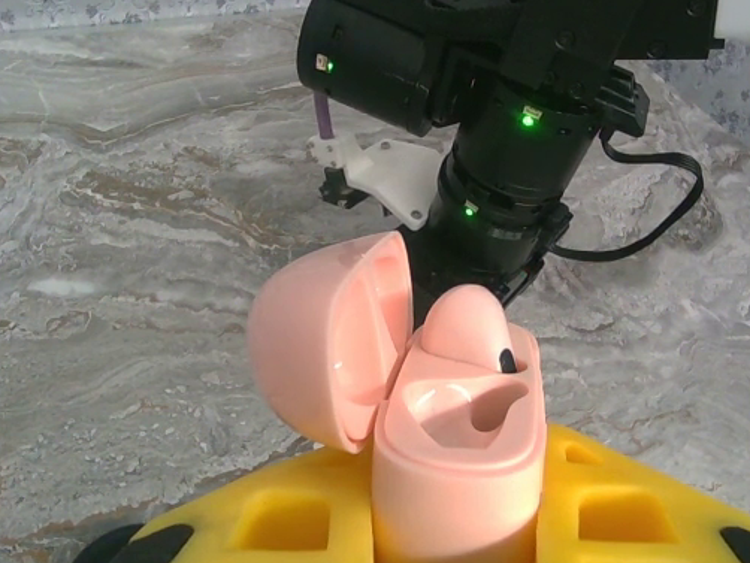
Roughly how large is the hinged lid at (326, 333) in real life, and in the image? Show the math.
True size ~ 2.6 cm
Edge pixels: (291, 426), (363, 238)
Size in the image = sqrt((363 - 291)**2 + (426 - 238)**2) = 201 px
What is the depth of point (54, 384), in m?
0.299
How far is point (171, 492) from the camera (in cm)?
28.2
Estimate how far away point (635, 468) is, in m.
0.074
